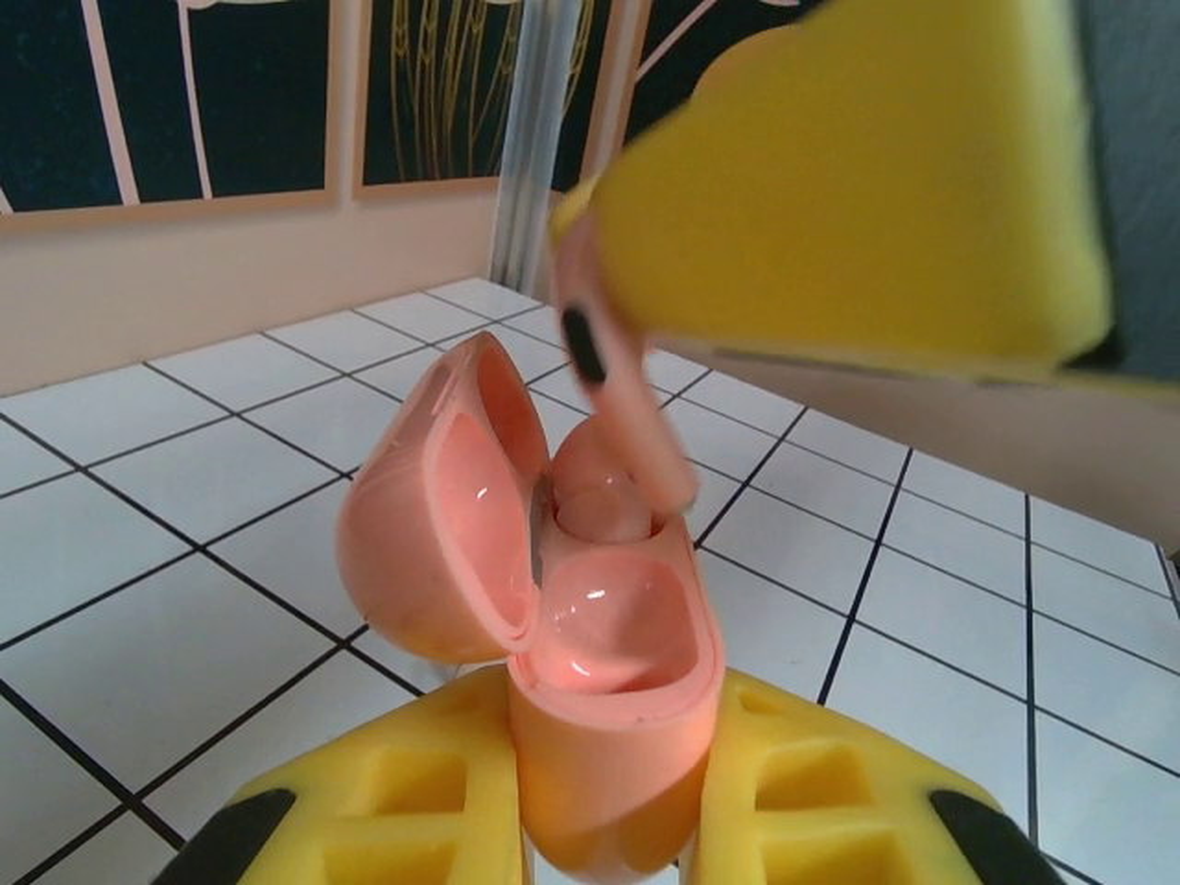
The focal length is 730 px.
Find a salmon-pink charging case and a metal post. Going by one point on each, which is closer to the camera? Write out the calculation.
Salmon-pink charging case: pixel (609, 738), depth ≈ 6.3 cm
Metal post: pixel (535, 166), depth ≈ 80.5 cm
Compare the depths: 6.3 < 80.5
Answer: salmon-pink charging case
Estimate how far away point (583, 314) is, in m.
0.069
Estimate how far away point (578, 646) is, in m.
0.075
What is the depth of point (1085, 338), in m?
0.051
